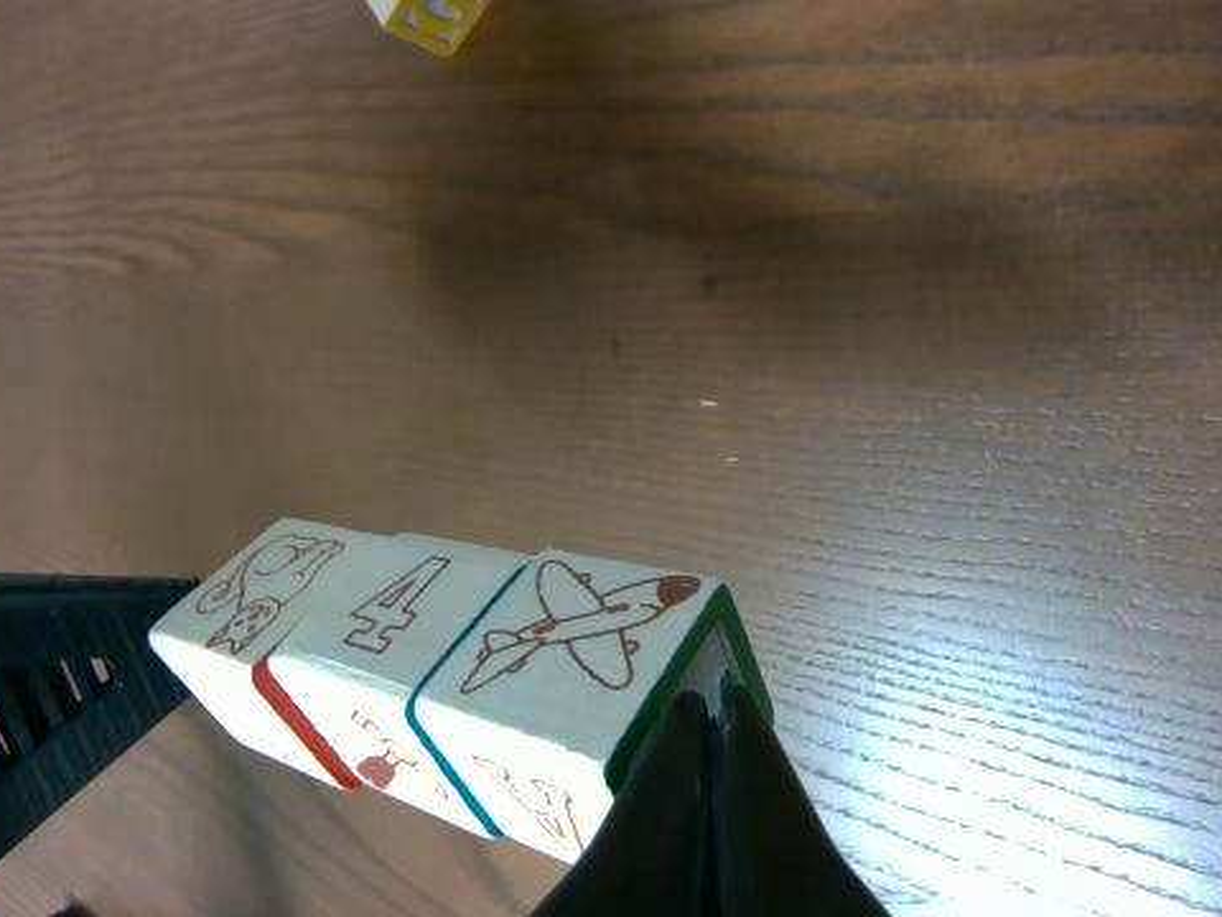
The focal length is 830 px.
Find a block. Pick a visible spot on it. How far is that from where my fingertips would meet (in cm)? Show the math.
Where the fingertips would meet: at (688, 758), depth ≈ 9.5 cm
Block: at (604, 635), depth ≈ 10.2 cm
Ahead = object depth - fingertip depth = 10.2 - 9.5 = 0.7 cm
Right of the fingertips ≈ -1.0 cm
Down from the fingertips ≈ -1.3 cm
Total distance = √(ahead² + right² + down²) = √(0.7² + (-1.0)² + (-1.3)²) = 1.8 cm
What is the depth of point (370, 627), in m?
0.114
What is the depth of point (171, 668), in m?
0.134
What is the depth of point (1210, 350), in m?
0.174
